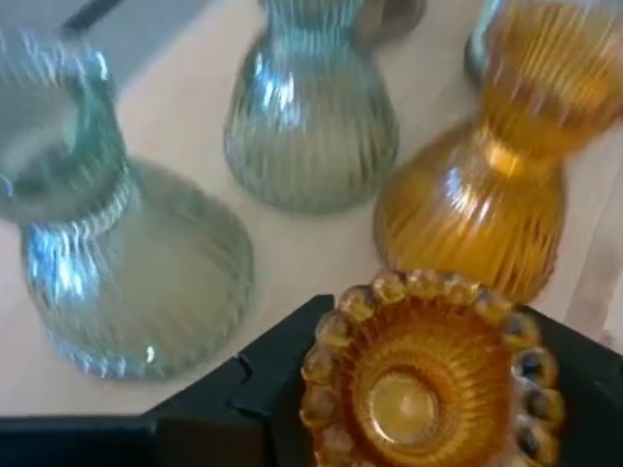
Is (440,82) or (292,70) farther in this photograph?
(440,82)

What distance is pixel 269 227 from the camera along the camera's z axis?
191 mm

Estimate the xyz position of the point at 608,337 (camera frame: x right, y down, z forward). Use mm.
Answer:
(206, 73, 317)

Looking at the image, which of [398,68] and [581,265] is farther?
[581,265]

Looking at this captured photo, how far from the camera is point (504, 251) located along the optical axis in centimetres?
14.2

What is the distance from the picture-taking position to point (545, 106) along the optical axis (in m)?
0.10

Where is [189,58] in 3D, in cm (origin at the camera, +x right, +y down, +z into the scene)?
(-5.1, -7.5, 21.6)

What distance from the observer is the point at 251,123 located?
168 millimetres

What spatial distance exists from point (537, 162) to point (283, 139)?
8.3 centimetres

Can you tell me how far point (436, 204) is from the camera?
150 millimetres

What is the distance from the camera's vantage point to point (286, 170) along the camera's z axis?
0.570 feet

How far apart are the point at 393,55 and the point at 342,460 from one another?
19.7 cm

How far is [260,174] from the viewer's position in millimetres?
180

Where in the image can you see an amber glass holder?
[487,197]

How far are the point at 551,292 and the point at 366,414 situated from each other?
302mm

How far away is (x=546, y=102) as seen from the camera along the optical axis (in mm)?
101

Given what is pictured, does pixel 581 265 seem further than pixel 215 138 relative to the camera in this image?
Yes
